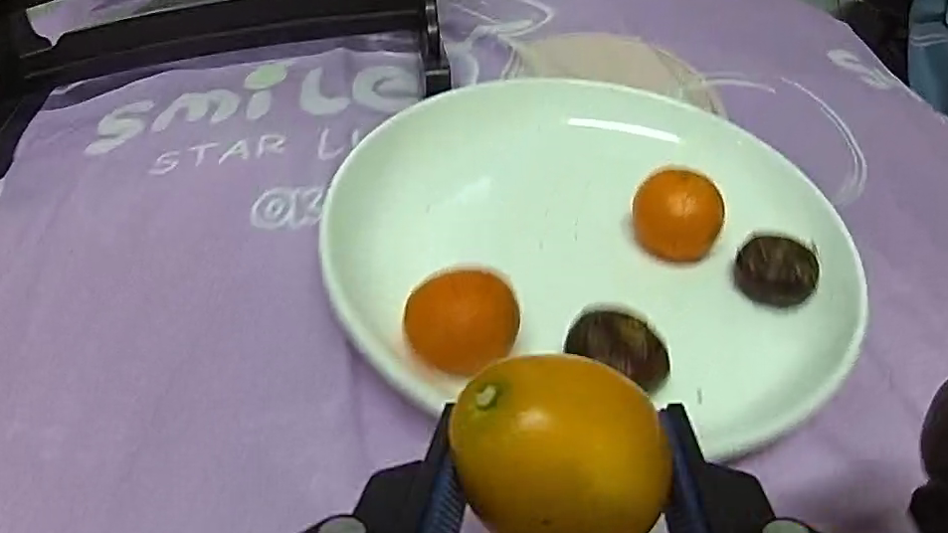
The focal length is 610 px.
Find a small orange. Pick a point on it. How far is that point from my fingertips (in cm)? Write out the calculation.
Where the fingertips would meet: pixel (559, 423), depth ~ 13.1 cm
Small orange: pixel (679, 213), depth ~ 28.1 cm
Ahead = object depth - fingertip depth = 28.1 - 13.1 = 15.0 cm
Right of the fingertips ~ 5.6 cm
Down from the fingertips ~ -5.8 cm
Straight-line distance = sqrt(ahead**2 + right**2 + down**2) = sqrt(15.0**2 + 5.6**2 + (-5.8)**2) = 17.0 cm
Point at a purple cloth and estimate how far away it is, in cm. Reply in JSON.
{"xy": [94, 361], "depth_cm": 20.9}
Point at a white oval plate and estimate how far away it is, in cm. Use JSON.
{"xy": [513, 177], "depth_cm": 32.8}
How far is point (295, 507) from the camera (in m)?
0.189
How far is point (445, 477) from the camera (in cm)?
9.8
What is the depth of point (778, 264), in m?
0.275
